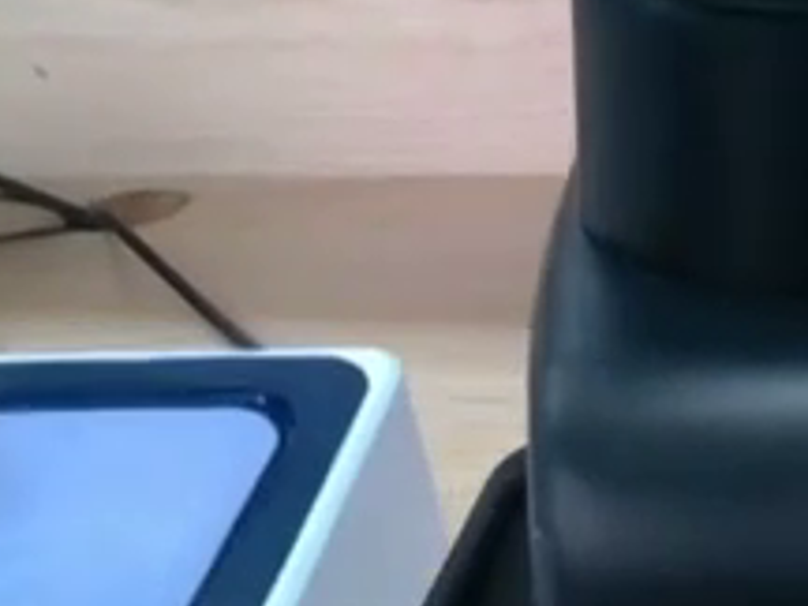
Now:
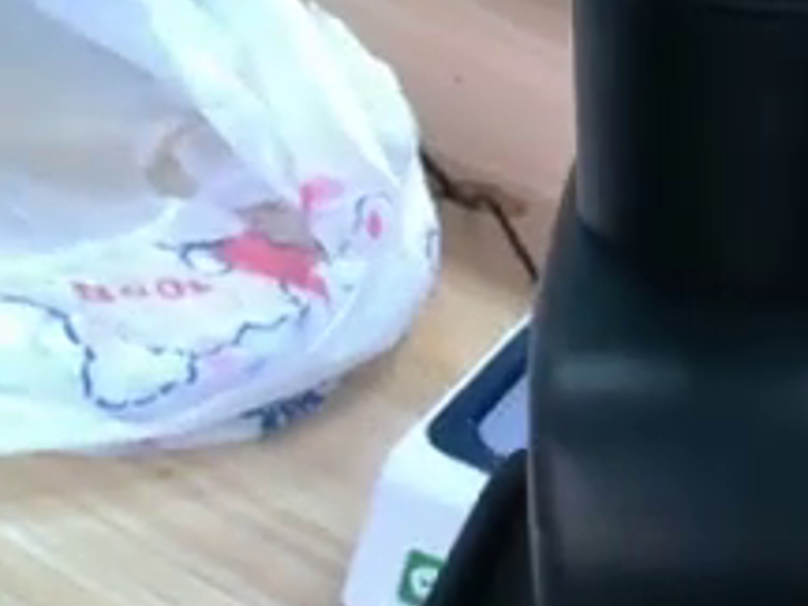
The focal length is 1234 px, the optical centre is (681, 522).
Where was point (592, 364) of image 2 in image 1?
on the gripper
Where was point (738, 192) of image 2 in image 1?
on the gripper
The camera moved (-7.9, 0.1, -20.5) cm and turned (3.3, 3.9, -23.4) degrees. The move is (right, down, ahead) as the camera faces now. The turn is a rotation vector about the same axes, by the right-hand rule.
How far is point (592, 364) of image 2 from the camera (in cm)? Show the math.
Match in image 1: it moves with the camera, so can't triangulate
Depth ~ 7.0 cm
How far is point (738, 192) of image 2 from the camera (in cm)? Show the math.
Match in image 1: it moves with the camera, so can't triangulate
Depth ~ 7.0 cm
